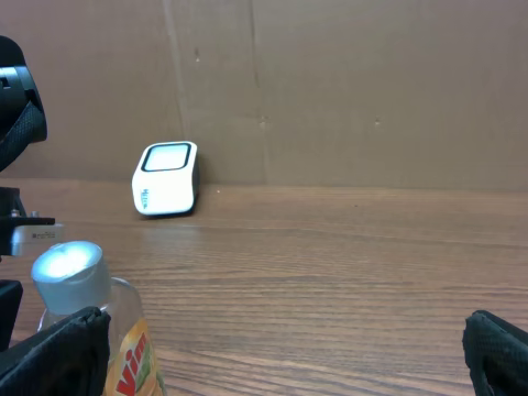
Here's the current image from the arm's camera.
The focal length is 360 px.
Query: Say whether the arm needs to shift left or right to align with the bottle.
Result: Left
Query: Quick one: depth of the bottle?
Result: 169 millimeters
